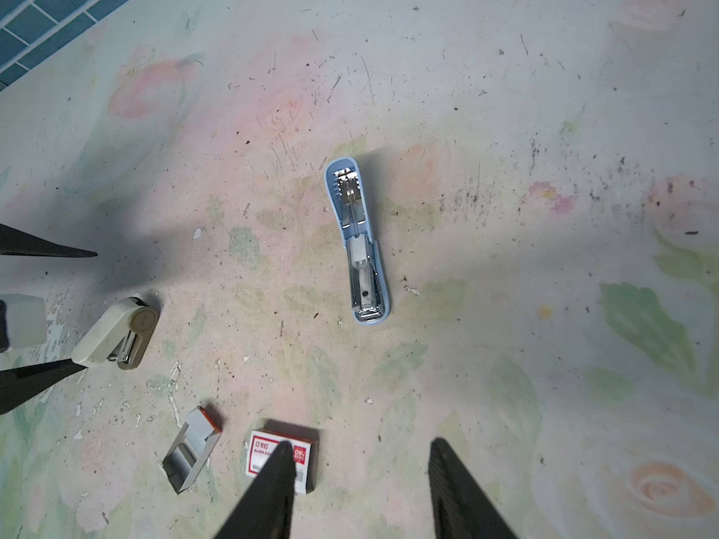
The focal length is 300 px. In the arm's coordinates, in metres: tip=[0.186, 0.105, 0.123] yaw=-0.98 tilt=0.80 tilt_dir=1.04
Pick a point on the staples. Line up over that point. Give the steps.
Staples: pixel (193, 452)
Spot straight below the gripper: (425, 404)
Offset right in the image ~ -0.195 m
Offset up in the image ~ -0.045 m
Image right, in the arm's axes = (cos(yaw), sin(yaw)) = (cos(-0.98), sin(-0.98)) = (0.557, -0.830)
Image up, in the arm's axes = (-sin(yaw), cos(yaw)) = (0.830, 0.557)
Move = offset right * image right + offset up * image up = -0.195 * (0.557, -0.830) + (-0.045) * (0.830, 0.557) = (-0.146, 0.137) m
New position = tip + move = (0.186, 0.105) + (-0.146, 0.137) = (0.040, 0.242) m
Distance to move = sqrt((-0.146)**2 + 0.137**2) = 0.200 m
Lined up before the move (within 0.02 m)? 0.200 >= 0.02, so no
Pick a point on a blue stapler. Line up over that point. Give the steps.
Blue stapler: pixel (357, 248)
Spot straight below the gripper: (425, 404)
Offset right in the image ~ -0.040 m
Offset up in the image ~ 0.100 m
Image right, in the arm's axes = (cos(yaw), sin(yaw)) = (cos(-0.98), sin(-0.98)) = (0.557, -0.830)
Image up, in the arm's axes = (-sin(yaw), cos(yaw)) = (0.830, 0.557)
Move = offset right * image right + offset up * image up = -0.040 * (0.557, -0.830) + 0.100 * (0.830, 0.557) = (0.061, 0.089) m
New position = tip + move = (0.186, 0.105) + (0.061, 0.089) = (0.247, 0.194) m
Distance to move = sqrt(0.061**2 + 0.089**2) = 0.108 m
Lined up before the move (within 0.02 m)? 0.108 >= 0.02, so no
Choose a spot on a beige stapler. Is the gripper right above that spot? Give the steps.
Beige stapler: pixel (114, 335)
Spot straight below the gripper: (425, 404)
Offset right in the image ~ -0.272 m
Offset up in the image ~ 0.047 m
Image right, in the arm's axes = (cos(yaw), sin(yaw)) = (cos(-0.98), sin(-0.98)) = (0.557, -0.830)
Image up, in the arm's axes = (-sin(yaw), cos(yaw)) = (0.830, 0.557)
Move = offset right * image right + offset up * image up = -0.272 * (0.557, -0.830) + 0.047 * (0.830, 0.557) = (-0.112, 0.252) m
New position = tip + move = (0.186, 0.105) + (-0.112, 0.252) = (0.074, 0.357) m
Distance to move = sqrt((-0.112)**2 + 0.252**2) = 0.276 m
Lined up (within 0.02 m)? 0.276 >= 0.02, so no
